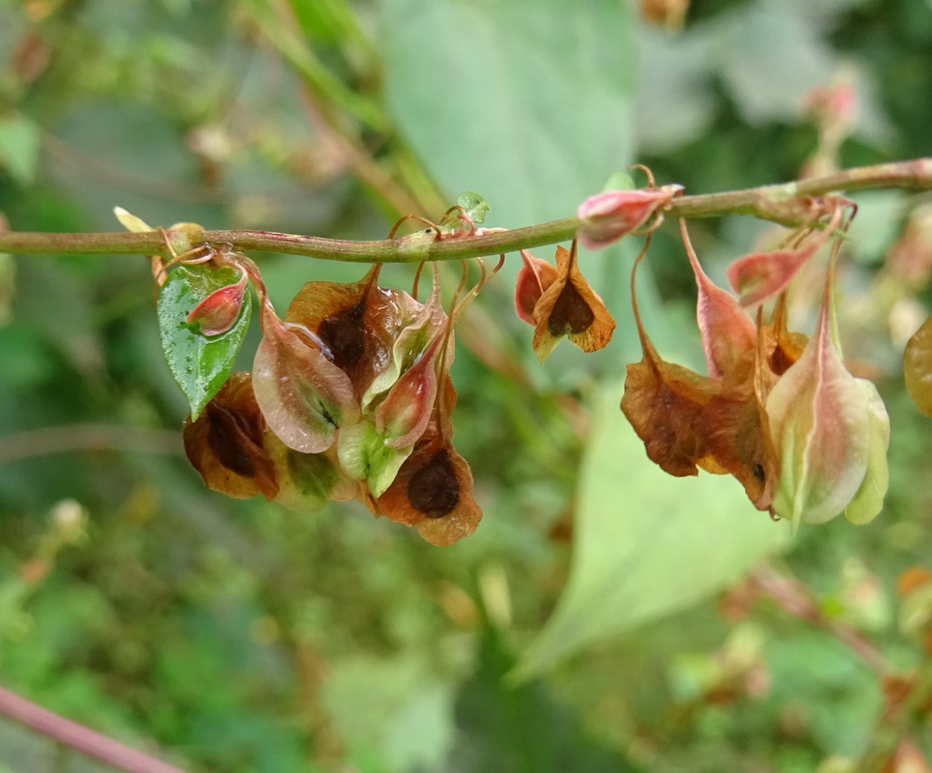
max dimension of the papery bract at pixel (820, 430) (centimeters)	1.1
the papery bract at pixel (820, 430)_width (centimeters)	0.4
